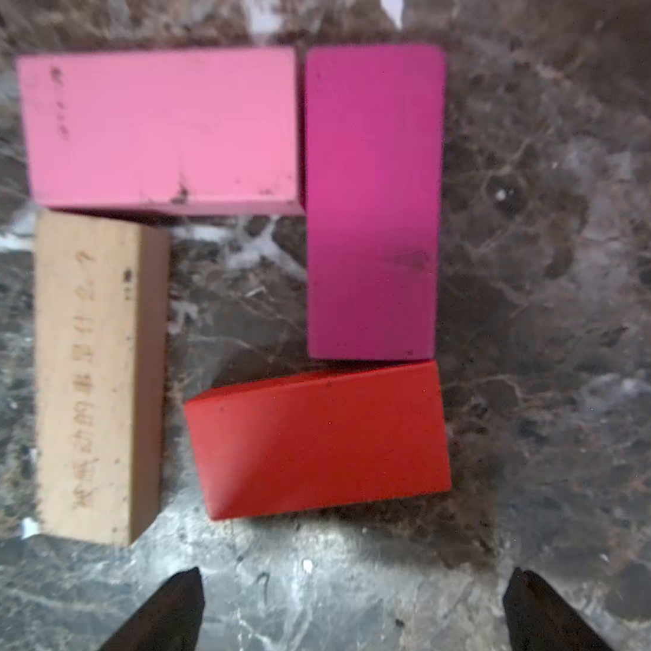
length the red block @ (322,438) please
Report lengths in inches. Tell me briefly.
Taking its longest dimension, the red block @ (322,438) measures about 2.4in.
distance from camera to the red block @ (322,438)? Report lengths in inches. Tell me briefly.
The red block @ (322,438) has a depth from the camera of 3.7in.
how long is the slanted tan block @ (98,259) actually, not in the image
Report lengths in inches. Tell me briefly.
Taking its longest dimension, the slanted tan block @ (98,259) measures about 2.9in.
gripper aperture needed for the red block @ (322,438)? Report lengths in inches. Tell me briefly.
Side to side, the width of the red block @ (322,438) is about 1.2in.
What is the distance between the slanted tan block @ (98,259) and the pink block @ (153,131), measured point to point? Report lengths in inches. Tell me briefly.
The real-world distance between the slanted tan block @ (98,259) and the pink block @ (153,131) is approximately 1.1in.
